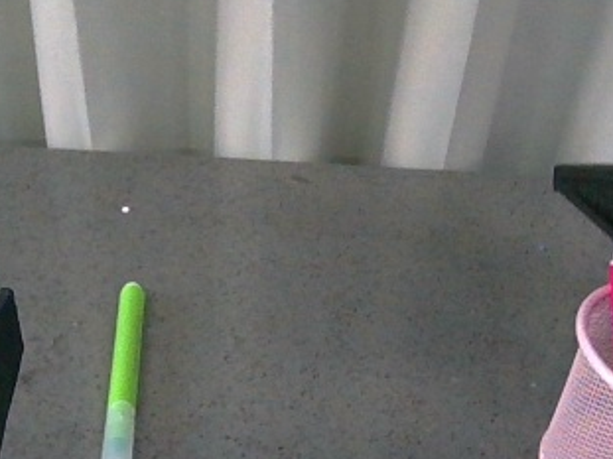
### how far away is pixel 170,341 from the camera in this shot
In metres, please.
About 0.486 metres.

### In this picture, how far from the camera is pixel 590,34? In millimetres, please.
Depth: 647 millimetres.

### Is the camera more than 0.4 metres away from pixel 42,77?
yes

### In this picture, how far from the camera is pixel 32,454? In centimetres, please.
Its depth is about 41.2 centimetres.

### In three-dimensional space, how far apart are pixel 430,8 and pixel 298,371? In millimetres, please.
Just about 293 millimetres.

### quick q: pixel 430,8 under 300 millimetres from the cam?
no

